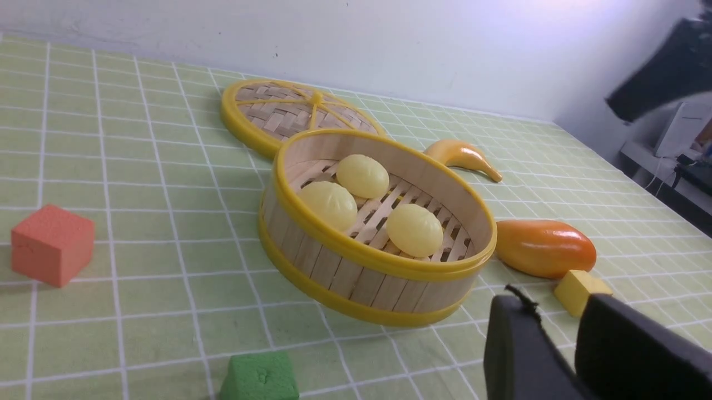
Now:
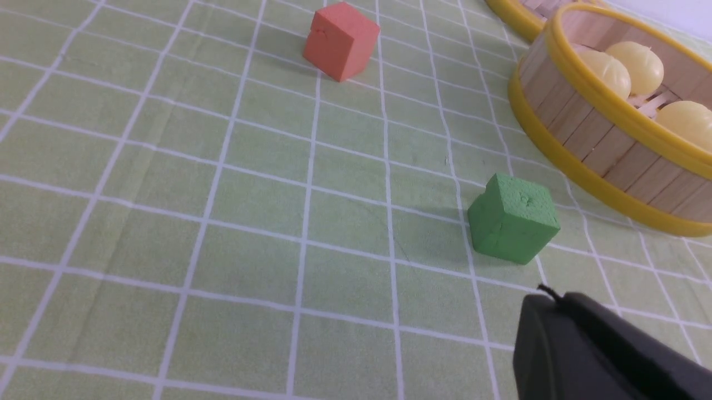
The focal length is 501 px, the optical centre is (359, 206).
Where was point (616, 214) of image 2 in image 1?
[369, 327]
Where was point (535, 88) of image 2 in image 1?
[275, 228]
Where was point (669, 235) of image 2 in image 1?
[419, 328]
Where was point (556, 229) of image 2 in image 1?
[296, 396]
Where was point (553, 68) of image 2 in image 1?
[282, 211]
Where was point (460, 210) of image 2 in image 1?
[212, 395]
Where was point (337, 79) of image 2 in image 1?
[57, 285]
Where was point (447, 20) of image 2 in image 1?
[188, 164]
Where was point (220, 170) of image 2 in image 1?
out of view
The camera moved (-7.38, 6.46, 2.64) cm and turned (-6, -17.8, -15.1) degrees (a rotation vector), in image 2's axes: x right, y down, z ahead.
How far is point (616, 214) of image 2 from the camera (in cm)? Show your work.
Match in image 1: (369, 327)
Lens distortion: small
With the camera's turn undone = (369, 327) rotated by (6, 17.8, 15.1) degrees = (501, 296)
Shift in x = 501 − 616 = -115 px
Pixels from centre = 501 − 359 = 142 px
Depth = (focal length × move right − pixels from centre × move ahead) / shift = (501 × (-7.38) − 142 × 2.64) / (-115) = (-3697.38 − 374.88) / (-115) = -4072.26 / (-115) = 35.4 cm
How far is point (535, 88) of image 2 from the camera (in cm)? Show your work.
Match in image 1: (275, 228)
Lens distortion: small
With the camera's turn undone = (275, 228) rotated by (6, 17.8, 15.1) degrees = (434, 174)
Shift in x = 434 − 535 = -101 px
Pixels from centre = 434 − 359 = 75 px
Depth = (focal length × move right − pixels from centre × move ahead) / shift = (501 × (-7.38) − 75 × 2.64) / (-101) = (-3697.38 − 198) / (-101) = -3895.38 / (-101) = 38.6 cm
